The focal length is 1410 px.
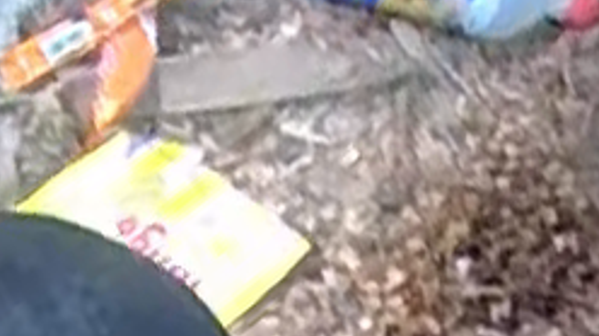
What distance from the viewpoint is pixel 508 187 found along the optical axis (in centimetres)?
82.9

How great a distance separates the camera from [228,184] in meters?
0.833

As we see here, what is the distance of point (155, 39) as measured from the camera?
889mm

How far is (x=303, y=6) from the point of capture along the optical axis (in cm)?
89.1

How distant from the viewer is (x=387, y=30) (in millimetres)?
875

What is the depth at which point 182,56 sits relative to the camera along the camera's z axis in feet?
2.923

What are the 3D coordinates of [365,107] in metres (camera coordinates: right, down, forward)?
(0.040, -0.036, 0.863)

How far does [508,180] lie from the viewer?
82.9 centimetres

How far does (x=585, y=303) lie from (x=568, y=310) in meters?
0.013

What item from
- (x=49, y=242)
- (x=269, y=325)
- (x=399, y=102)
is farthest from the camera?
(x=399, y=102)

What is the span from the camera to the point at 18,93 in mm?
880

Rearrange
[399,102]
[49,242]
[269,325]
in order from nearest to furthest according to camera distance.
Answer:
[49,242]
[269,325]
[399,102]

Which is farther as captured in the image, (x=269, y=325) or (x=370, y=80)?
(x=370, y=80)

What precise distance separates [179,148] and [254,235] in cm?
8.1

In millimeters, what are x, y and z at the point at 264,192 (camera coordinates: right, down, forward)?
(-21, 14, 834)

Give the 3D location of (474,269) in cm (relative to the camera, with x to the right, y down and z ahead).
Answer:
(9.8, 5.7, 80.0)

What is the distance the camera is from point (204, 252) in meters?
0.795

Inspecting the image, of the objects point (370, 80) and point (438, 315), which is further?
point (370, 80)

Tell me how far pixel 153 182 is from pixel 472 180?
184 mm

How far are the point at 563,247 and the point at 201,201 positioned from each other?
0.211 metres

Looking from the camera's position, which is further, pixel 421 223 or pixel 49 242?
pixel 421 223

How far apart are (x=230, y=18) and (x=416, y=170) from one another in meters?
0.168

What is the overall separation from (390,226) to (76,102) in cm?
20.8
